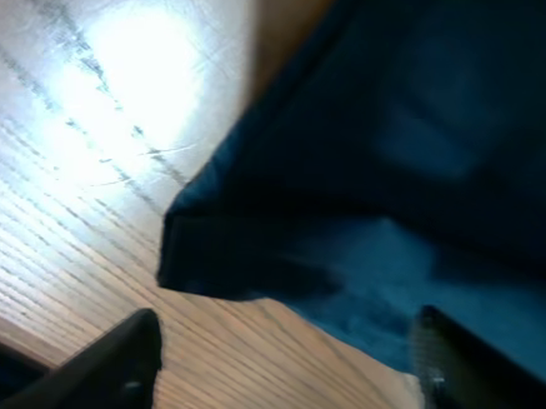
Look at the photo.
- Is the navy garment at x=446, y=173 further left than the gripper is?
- No
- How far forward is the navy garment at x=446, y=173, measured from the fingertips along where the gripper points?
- Around 1.0 in forward.
